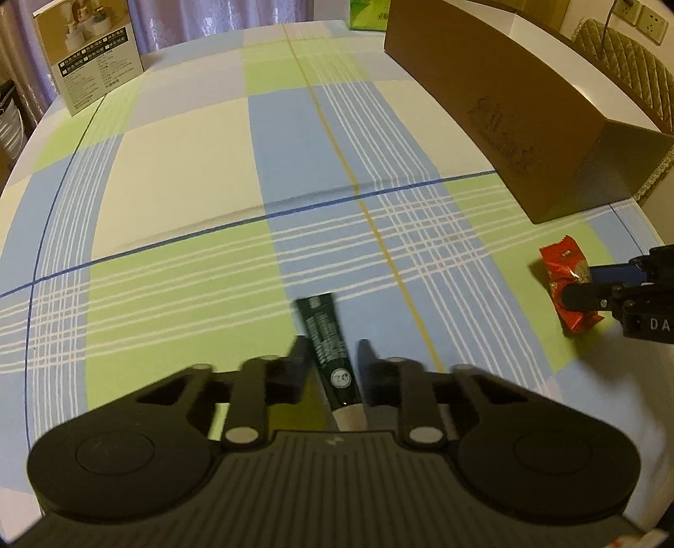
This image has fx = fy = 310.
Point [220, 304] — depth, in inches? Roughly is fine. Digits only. 7
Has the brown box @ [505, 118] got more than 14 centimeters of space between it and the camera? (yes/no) yes
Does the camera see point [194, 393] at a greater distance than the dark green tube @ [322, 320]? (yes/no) no
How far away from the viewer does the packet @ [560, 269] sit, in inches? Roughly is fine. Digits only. 7
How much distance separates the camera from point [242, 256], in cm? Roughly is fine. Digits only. 20
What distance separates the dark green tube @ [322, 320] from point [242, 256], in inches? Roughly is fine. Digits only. 3
